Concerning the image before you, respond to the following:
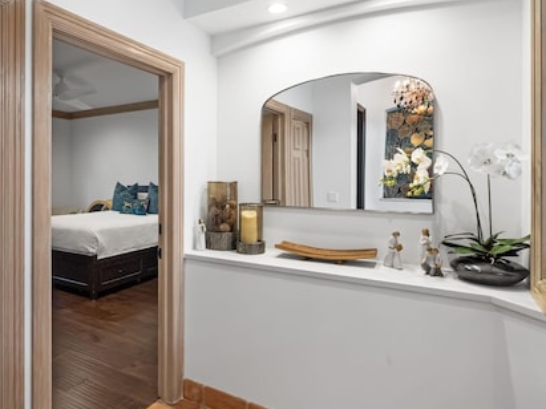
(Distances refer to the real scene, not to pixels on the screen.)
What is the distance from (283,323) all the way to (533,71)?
1.56 metres

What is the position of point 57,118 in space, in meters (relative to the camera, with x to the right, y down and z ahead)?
(-3.93, -1.56, 6.18)

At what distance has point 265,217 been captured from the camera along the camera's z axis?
2459mm

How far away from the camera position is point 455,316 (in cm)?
173

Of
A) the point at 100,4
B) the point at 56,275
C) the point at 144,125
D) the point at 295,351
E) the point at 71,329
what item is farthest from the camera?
the point at 144,125

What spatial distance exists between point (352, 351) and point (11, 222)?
1.60 m

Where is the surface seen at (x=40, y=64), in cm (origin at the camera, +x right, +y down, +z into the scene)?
(-94, -57, 134)

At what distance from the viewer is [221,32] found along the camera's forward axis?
2.43 m

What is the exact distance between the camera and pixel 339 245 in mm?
2272

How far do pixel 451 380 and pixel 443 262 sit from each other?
56cm

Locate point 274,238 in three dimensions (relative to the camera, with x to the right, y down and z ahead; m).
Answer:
(-0.01, 0.21, 2.44)

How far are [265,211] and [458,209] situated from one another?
1.06 meters

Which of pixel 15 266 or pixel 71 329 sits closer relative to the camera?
pixel 15 266

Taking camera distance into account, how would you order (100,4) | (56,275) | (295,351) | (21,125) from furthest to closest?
(56,275) > (295,351) > (100,4) > (21,125)

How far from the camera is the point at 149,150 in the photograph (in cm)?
565

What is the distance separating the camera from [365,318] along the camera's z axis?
187cm

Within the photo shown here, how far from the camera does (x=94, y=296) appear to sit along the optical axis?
3.94 metres

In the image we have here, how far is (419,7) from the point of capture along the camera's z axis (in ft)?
6.61

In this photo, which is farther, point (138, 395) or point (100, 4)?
point (138, 395)

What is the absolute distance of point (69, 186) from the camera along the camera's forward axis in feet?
21.3

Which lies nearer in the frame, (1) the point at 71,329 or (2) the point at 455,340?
(2) the point at 455,340

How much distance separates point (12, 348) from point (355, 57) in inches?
85.4

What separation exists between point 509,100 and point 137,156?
5.08 m
